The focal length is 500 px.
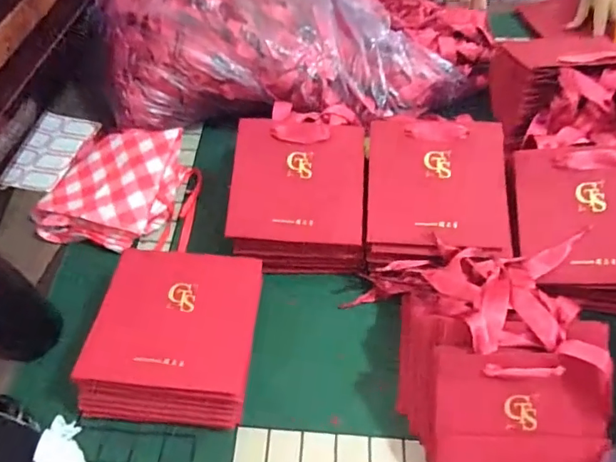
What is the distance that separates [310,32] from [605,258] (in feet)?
1.399

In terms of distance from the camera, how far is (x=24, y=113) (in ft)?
1.823

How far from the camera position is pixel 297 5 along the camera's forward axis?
633 millimetres

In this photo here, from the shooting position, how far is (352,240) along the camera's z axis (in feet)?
1.653

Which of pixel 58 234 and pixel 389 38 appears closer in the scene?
pixel 58 234

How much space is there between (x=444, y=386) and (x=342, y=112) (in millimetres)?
318

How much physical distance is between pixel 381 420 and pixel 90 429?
26.9cm

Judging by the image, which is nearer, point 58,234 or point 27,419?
point 27,419

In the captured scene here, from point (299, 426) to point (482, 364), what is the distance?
17.6cm

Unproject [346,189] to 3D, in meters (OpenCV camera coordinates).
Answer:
(0.041, -0.044, 0.526)

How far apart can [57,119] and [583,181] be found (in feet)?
2.185

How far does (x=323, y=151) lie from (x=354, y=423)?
0.913 feet

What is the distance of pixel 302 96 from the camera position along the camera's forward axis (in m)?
0.624

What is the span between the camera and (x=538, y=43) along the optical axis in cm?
70.7

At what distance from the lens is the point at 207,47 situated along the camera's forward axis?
1.961 ft

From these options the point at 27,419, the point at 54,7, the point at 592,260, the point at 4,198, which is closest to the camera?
the point at 27,419

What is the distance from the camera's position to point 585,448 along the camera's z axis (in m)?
0.395

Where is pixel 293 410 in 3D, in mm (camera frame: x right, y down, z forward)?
(-14, 169, 466)

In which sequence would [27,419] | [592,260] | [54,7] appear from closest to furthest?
[27,419], [592,260], [54,7]

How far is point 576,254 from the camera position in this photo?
498 millimetres

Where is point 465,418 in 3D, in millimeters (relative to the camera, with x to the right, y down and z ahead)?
(131, 156, 413)

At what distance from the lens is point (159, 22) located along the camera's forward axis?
0.597m

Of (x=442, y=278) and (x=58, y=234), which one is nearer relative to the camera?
(x=442, y=278)
